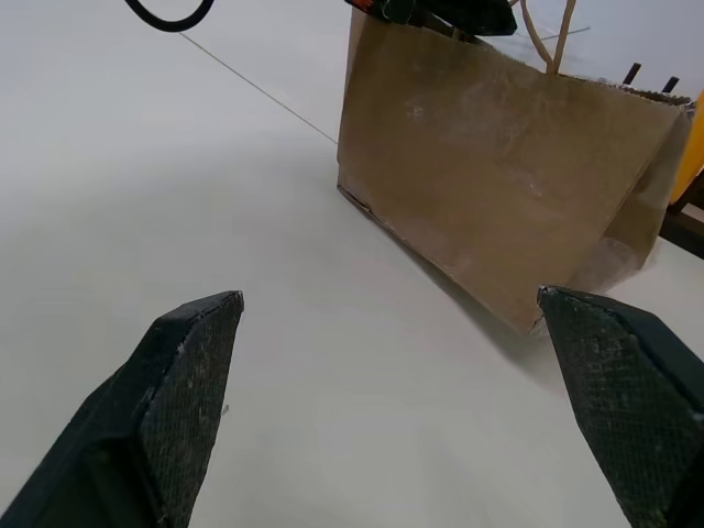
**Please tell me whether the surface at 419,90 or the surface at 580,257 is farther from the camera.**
The surface at 419,90.

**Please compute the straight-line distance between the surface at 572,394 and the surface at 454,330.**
19 cm.

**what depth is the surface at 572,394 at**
9 cm.

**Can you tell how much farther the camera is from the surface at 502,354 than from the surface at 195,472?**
19 cm.

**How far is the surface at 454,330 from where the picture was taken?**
27 cm.

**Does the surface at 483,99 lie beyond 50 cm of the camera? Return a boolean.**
False

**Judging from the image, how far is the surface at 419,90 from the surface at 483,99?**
5 cm.

